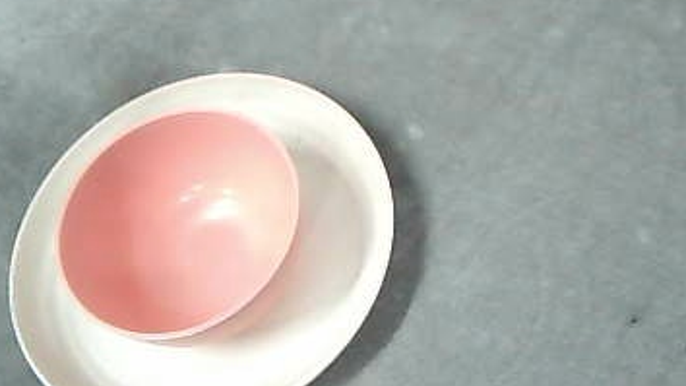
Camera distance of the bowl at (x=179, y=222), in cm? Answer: Roughly 45.9 cm
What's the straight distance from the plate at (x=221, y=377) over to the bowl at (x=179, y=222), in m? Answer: Roughly 0.090 m
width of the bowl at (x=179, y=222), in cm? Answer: Roughly 12.1 cm
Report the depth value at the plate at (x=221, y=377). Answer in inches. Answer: Roughly 16.5 in
